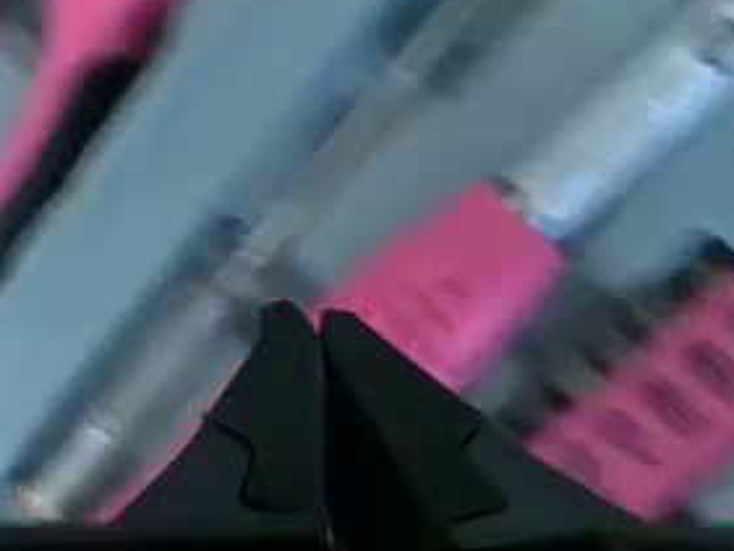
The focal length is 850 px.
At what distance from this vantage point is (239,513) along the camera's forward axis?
6.1 cm

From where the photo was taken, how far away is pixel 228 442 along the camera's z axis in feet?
0.236

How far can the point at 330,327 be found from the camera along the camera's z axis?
0.105m

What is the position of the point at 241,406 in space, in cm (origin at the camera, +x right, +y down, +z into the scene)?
(-1.2, 1.2, 7.9)

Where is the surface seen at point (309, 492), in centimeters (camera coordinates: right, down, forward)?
(-0.5, 1.6, 6.5)

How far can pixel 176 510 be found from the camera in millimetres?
60

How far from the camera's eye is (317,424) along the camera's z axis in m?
0.077

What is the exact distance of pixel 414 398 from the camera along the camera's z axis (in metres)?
0.085

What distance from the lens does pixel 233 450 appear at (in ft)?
0.231

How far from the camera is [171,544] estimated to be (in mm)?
35

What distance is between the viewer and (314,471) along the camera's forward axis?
69 millimetres

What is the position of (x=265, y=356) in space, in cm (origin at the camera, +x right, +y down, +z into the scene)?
(-1.1, 0.9, 9.3)
